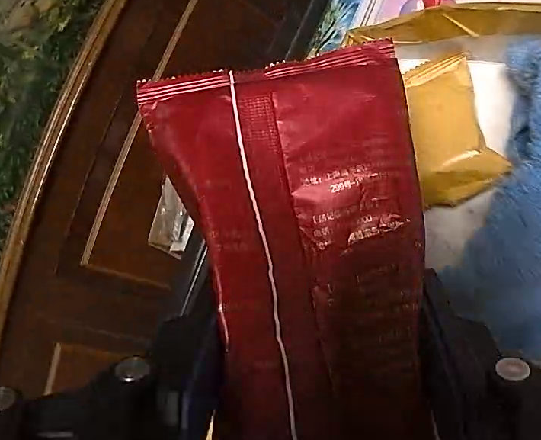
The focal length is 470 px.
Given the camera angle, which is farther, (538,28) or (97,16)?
(97,16)

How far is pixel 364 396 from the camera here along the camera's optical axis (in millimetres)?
96

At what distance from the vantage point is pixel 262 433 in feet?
0.316

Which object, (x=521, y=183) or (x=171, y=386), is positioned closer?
(x=171, y=386)

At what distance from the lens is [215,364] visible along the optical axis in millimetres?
94

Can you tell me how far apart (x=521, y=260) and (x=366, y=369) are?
0.231ft

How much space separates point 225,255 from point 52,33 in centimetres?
90.0

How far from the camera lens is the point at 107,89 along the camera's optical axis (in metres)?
0.857

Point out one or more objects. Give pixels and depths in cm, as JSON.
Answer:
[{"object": "tall red packet", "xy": [320, 250], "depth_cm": 10.3}, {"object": "yellow packet", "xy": [450, 136], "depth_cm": 18.3}]

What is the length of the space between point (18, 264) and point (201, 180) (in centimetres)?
88.0

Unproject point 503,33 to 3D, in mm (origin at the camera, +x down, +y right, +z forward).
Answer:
(-79, 101, 174)

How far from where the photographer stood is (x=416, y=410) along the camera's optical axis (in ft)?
0.310

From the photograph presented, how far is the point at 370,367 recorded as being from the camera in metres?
0.098

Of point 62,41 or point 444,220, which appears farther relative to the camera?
point 62,41

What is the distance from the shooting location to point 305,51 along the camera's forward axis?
314 mm

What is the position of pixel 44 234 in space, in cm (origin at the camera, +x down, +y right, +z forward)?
(4.0, -44.7, 85.5)

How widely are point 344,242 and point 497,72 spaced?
0.151 meters

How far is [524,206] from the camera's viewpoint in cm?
13.5
